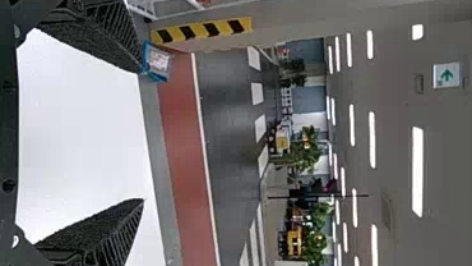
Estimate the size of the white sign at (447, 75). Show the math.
Actual size: about 20.6 cm
Edge pixels: (447, 64), (447, 86)
Apparent size = 86 - 64 = 22 px
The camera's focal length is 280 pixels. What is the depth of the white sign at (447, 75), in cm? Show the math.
Depth = focal length * actual size / apparent size = 280 * 20.6 / 22 = 262.2 cm
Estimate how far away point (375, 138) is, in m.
5.93
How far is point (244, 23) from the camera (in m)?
2.00
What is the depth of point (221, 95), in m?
4.08
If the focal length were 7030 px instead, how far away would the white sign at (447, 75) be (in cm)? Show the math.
Depth = focal length * actual size / apparent size = 7030 * 20.6 / 22 = 6582.6 cm
